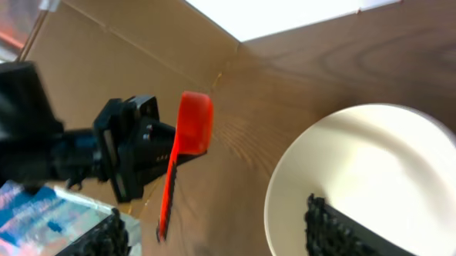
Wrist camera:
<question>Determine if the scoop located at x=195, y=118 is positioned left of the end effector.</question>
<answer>Yes</answer>
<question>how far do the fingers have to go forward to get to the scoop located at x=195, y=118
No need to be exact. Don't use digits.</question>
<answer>Five inches</answer>
